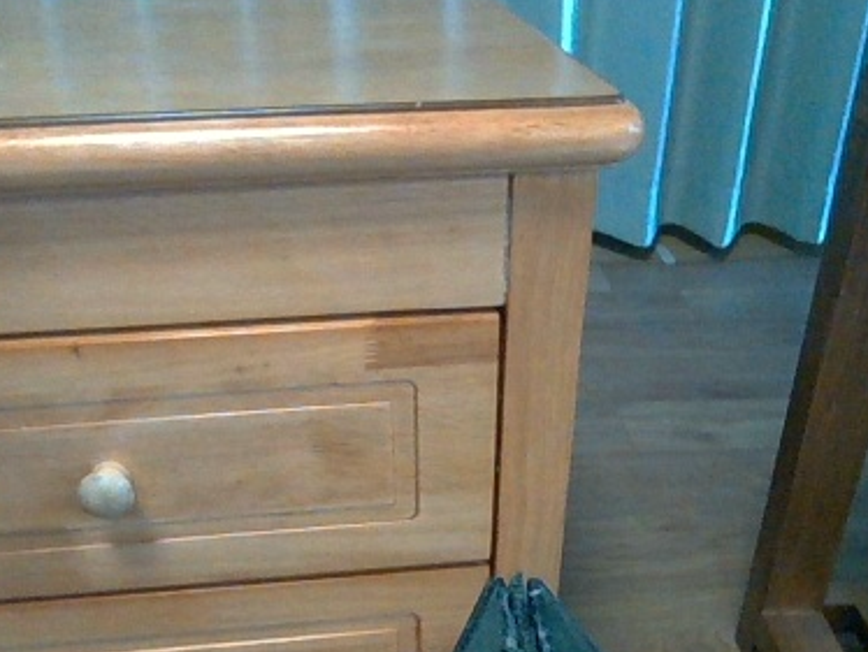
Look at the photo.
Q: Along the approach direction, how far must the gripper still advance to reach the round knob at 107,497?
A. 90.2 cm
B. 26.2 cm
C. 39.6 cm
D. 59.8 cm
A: B.
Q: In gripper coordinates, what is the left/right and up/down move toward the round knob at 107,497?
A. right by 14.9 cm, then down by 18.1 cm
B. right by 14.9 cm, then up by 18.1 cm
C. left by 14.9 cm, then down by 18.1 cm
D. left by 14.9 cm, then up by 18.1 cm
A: C.
